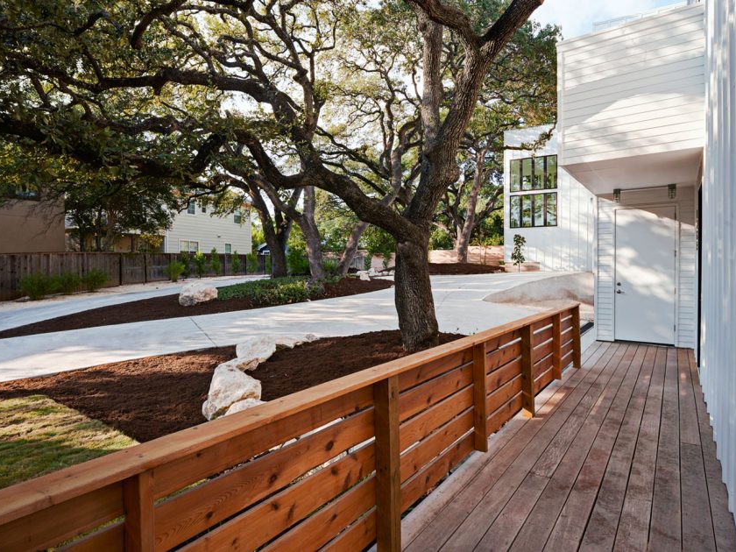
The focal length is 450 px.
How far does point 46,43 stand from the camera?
4.79 metres

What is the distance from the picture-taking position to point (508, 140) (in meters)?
20.1

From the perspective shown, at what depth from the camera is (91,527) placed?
3.52 ft

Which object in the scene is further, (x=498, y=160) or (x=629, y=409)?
(x=498, y=160)

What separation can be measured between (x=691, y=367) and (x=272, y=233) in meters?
11.7

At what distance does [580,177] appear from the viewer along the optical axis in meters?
6.55

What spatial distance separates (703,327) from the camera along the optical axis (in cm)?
477

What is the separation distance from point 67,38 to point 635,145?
642cm

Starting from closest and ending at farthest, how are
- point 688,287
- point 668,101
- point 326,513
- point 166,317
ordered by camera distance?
point 326,513 < point 668,101 < point 688,287 < point 166,317

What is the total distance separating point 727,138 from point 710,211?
5.06ft

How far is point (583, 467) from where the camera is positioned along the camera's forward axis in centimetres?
302

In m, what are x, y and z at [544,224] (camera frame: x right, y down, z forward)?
(7.91, -2.29, 20.06)

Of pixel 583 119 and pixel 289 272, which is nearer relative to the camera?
pixel 583 119

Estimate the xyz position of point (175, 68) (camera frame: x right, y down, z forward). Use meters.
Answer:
(-2.50, -2.70, 5.82)

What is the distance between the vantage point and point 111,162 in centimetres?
401

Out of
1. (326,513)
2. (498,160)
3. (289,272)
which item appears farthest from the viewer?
(498,160)

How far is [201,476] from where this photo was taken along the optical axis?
1351 mm

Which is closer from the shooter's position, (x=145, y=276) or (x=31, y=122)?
(x=31, y=122)

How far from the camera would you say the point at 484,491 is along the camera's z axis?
2.70m

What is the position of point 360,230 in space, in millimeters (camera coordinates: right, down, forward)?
(-224, -1375, 13382)

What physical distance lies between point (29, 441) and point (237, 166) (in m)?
3.47

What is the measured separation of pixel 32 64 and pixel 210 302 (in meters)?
7.06

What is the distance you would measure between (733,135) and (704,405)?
3.13 meters
